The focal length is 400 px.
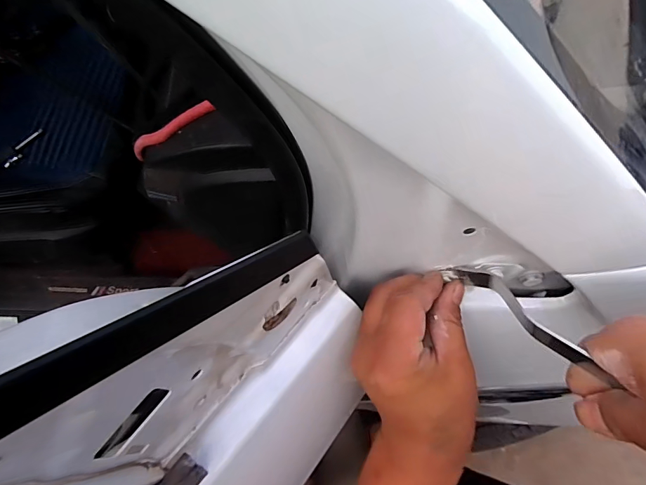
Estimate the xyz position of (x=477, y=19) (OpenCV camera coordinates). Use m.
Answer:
(0.059, -0.086, 0.155)

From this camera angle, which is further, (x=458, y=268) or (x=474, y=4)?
(x=458, y=268)

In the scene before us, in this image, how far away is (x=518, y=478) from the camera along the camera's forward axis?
49.62 inches

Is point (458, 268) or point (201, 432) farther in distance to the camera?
point (458, 268)

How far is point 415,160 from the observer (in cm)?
18.8

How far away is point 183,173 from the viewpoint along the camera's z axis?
359 mm

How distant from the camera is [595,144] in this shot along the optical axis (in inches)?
8.40

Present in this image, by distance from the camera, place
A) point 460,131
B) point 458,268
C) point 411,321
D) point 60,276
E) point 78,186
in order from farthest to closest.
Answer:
point 60,276 > point 78,186 > point 458,268 > point 411,321 > point 460,131

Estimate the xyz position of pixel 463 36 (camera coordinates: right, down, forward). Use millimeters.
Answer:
(54, -80, 157)

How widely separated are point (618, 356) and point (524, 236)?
0.07 meters

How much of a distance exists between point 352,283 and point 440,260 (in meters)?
0.08

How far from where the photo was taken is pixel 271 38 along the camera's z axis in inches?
5.38

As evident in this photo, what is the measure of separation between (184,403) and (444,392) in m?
0.16

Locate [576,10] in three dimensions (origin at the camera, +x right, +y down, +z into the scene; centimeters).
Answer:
(41.4, -38.3, 67.9)

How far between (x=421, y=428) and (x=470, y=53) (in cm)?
22.1

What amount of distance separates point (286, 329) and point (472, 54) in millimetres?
190

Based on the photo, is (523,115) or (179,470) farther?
(179,470)

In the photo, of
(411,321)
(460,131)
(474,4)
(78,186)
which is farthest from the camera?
(78,186)

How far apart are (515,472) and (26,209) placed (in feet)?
4.62

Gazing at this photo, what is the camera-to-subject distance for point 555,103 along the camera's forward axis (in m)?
0.19

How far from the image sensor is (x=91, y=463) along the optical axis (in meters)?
0.17

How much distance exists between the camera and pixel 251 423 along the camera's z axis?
264 mm

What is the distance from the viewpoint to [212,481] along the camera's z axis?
0.25 metres
